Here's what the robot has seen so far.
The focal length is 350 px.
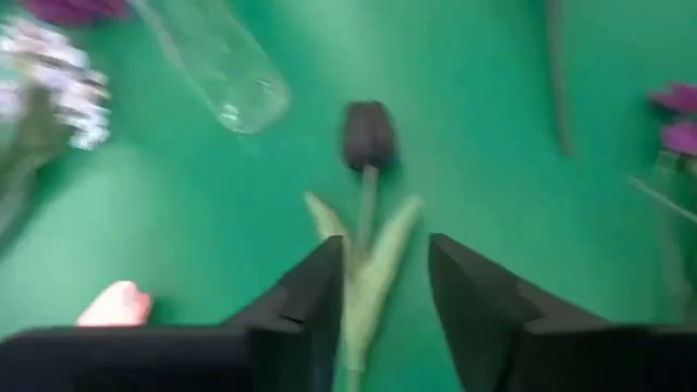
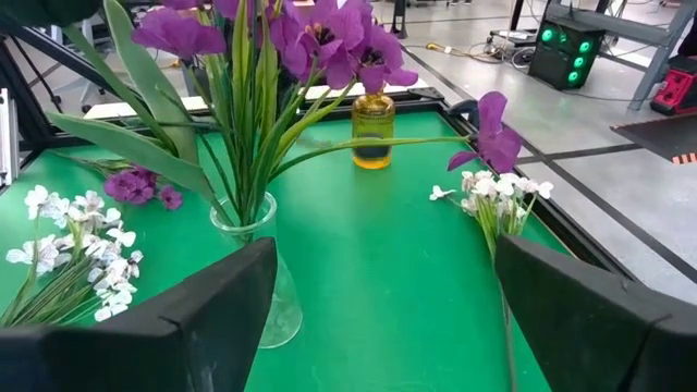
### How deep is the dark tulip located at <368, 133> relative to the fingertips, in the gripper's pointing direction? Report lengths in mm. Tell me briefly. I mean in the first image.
The dark tulip located at <368, 133> is 119 mm ahead.

